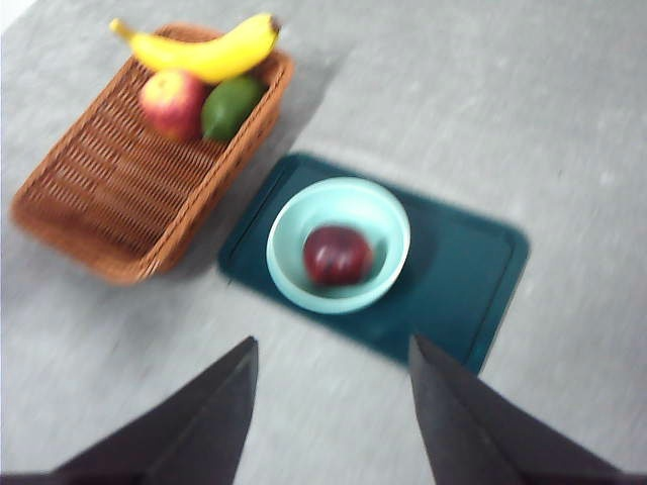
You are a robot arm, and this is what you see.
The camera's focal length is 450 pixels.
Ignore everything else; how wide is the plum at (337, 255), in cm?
5.9 centimeters
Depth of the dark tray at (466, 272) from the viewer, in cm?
41.2 centimeters
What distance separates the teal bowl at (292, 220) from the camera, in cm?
41.3 centimeters
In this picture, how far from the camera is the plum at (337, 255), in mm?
377 millimeters
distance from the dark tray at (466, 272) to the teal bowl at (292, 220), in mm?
164 millimeters
